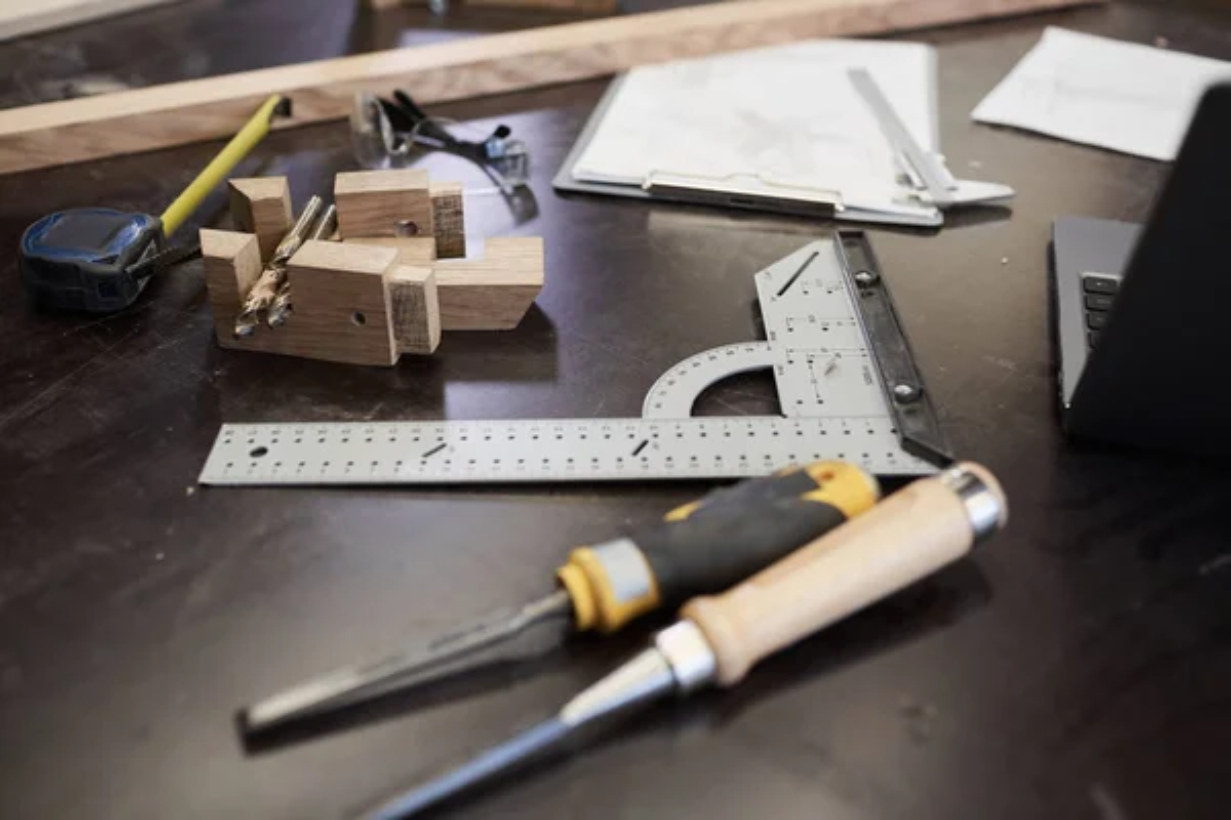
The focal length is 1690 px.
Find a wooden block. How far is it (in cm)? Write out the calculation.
Location: (316, 300)
Endpoints: (208, 275), (390, 318)
Size in the image = sqrt((390 - 208)^2 + (318 - 275)^2) = 187 px
Actual size ≈ 7.9 cm
Depth = focal length * actual size / size in the image = 1690 * 7.9 / 187 = 71.4 cm
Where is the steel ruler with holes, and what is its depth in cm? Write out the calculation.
Location: (805, 361)
Endpoints: (202, 478), (916, 367)
Size in the image = sqrt((916 - 202)^2 + (478 - 367)^2) = 723 px
Actual size ≈ 29.4 cm
Depth = focal length * actual size / size in the image = 1690 * 29.4 / 723 = 68.7 cm
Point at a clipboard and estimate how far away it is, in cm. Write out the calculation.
Location: (799, 199)
Endpoints: (561, 167), (1012, 191)
Size in the image = sqrt((1012 - 561)^2 + (191 - 167)^2) = 452 px
Actual size ≈ 22.7 cm
Depth = focal length * actual size / size in the image = 1690 * 22.7 / 452 = 84.9 cm
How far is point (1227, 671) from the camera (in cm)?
61.0
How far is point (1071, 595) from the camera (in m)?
0.632
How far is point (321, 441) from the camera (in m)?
0.683
